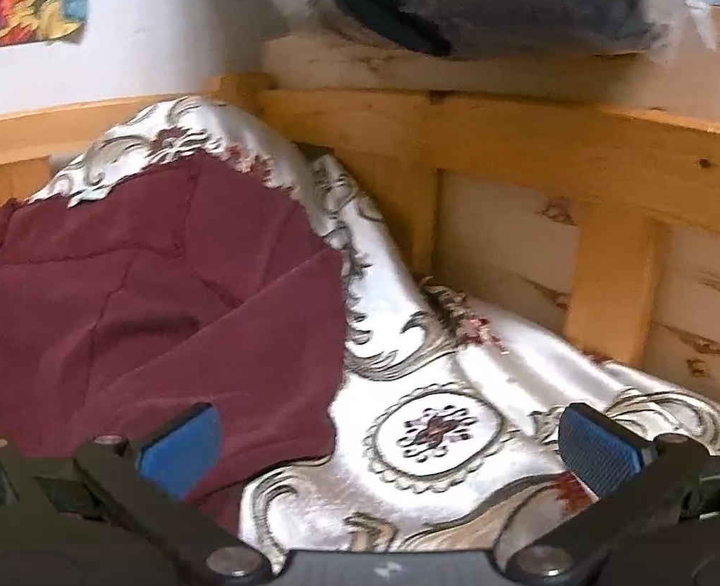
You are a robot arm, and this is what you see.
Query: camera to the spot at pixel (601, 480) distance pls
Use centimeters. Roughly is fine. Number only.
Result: 10
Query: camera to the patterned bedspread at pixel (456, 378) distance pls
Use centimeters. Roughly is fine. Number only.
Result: 26
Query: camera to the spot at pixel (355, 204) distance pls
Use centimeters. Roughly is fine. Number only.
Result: 41
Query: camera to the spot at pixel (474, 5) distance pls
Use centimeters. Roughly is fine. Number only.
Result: 23
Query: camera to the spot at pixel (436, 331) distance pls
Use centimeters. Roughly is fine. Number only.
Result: 30
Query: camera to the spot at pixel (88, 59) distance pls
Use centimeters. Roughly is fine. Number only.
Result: 55
